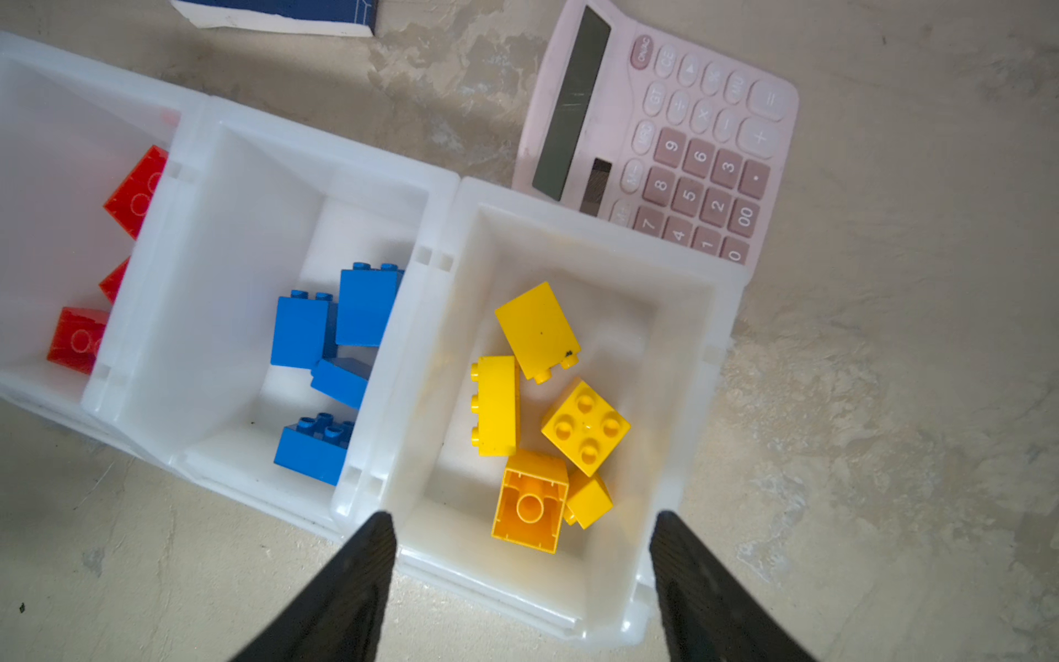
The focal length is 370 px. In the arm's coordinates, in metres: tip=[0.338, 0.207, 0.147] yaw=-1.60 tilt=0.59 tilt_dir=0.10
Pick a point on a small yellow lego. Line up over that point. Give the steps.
Small yellow lego: pixel (535, 488)
Where the gripper would land: (539, 443)
Error right in the picture ≈ -0.001 m
Error up in the picture ≈ -0.014 m
Picture right, in the arm's axes = (cos(yaw), sin(yaw)) = (cos(-1.60), sin(-1.60)) = (-0.029, -1.000)
Picture up, in the arm's axes = (-sin(yaw), cos(yaw)) = (1.000, -0.029)
Move = error right × picture right + error up × picture up = -0.001 × (-0.029, -1.000) + (-0.014) × (1.000, -0.029) = (-0.014, 0.001) m
New position = tip + move = (0.338, 0.207) + (-0.014, 0.001) = (0.324, 0.208) m
Distance to move = √((-0.014)² + 0.001²) = 0.014 m
Lined up before the move (within 0.02 m)? 0.014 < 0.02, so yes
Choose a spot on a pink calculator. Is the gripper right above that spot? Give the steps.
Pink calculator: pixel (659, 127)
Where the gripper would land: (539, 443)
Error right in the picture ≈ 0.070 m
Error up in the picture ≈ 0.165 m
Picture right, in the arm's axes = (cos(yaw), sin(yaw)) = (cos(-1.60), sin(-1.60)) = (-0.029, -1.000)
Picture up, in the arm's axes = (-sin(yaw), cos(yaw)) = (1.000, -0.029)
Move = error right × picture right + error up × picture up = 0.070 × (-0.029, -1.000) + 0.165 × (1.000, -0.029) = (0.163, -0.075) m
New position = tip + move = (0.338, 0.207) + (0.163, -0.075) = (0.501, 0.132) m
Distance to move = √(0.163² + (-0.075)²) = 0.179 m
Lined up (within 0.02 m)? 0.179 ≥ 0.02, so no
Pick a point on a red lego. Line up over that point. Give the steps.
Red lego: pixel (127, 205)
Where the gripper would land: (539, 443)
Error right in the picture ≈ -0.249 m
Error up in the picture ≈ 0.135 m
Picture right, in the arm's axes = (cos(yaw), sin(yaw)) = (cos(-1.60), sin(-1.60)) = (-0.029, -1.000)
Picture up, in the arm's axes = (-sin(yaw), cos(yaw)) = (1.000, -0.029)
Move = error right × picture right + error up × picture up = -0.249 × (-0.029, -1.000) + 0.135 × (1.000, -0.029) = (0.142, 0.245) m
New position = tip + move = (0.338, 0.207) + (0.142, 0.245) = (0.480, 0.452) m
Distance to move = √(0.142² + 0.245²) = 0.283 m
Lined up before the move (within 0.02 m)? 0.283 ≥ 0.02, so no
